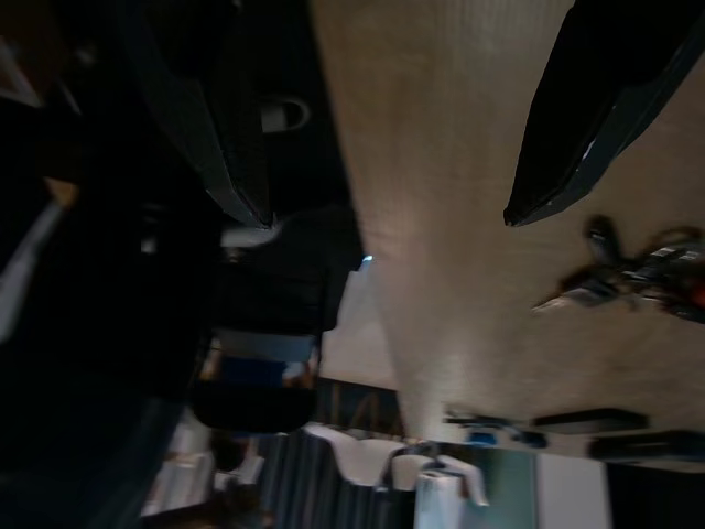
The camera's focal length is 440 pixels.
### What is the depth value of point (584, 276), in m?
0.295 m from the camera.

### What is the depth value of point (365, 41), in m?
0.162 m from the camera.

### What is the depth value of point (673, 161), in m?
0.195 m from the camera.

### What is the depth value of point (652, 194), in m?
0.216 m from the camera.

### What is the depth value of point (637, 280), in m?
0.280 m from the camera.

### What is the depth value of point (372, 84), in m?
0.178 m from the camera.

